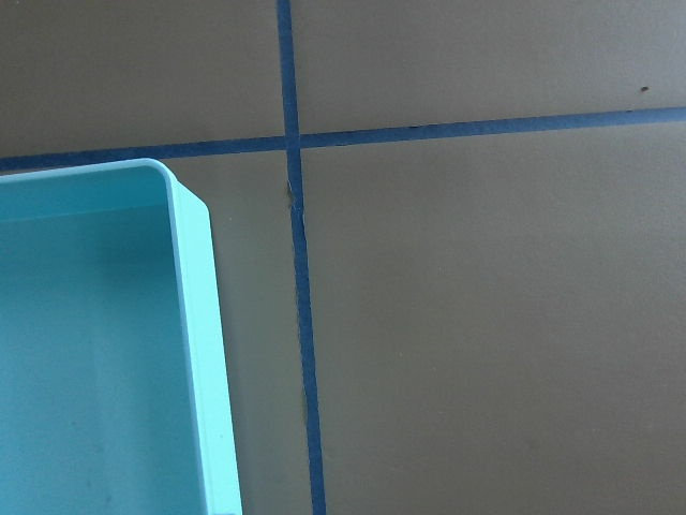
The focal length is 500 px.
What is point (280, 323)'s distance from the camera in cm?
36.6

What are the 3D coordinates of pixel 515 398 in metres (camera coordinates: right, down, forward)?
(0.127, 0.106, 0.368)

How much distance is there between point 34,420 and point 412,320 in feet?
0.94

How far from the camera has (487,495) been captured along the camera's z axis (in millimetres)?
368

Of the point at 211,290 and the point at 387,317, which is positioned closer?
the point at 211,290

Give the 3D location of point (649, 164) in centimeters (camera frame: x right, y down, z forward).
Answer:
(22.7, -6.8, 36.8)

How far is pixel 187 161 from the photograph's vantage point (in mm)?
366

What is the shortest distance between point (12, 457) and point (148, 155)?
24.4 cm

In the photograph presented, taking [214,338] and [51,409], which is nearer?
[214,338]

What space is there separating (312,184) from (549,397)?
0.776 ft

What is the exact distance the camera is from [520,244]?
36.8cm

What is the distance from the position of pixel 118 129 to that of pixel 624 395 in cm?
42.4

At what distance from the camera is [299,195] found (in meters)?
0.37

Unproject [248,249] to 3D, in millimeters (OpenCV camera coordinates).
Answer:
(-71, -5, 366)

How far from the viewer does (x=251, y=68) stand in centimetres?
36.6

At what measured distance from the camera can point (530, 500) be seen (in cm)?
36.8

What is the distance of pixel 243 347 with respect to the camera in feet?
1.20

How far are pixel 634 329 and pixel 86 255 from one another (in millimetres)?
408

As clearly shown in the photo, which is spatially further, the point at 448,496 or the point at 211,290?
the point at 448,496

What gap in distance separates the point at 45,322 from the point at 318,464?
0.741ft

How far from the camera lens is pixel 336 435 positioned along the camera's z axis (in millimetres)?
367
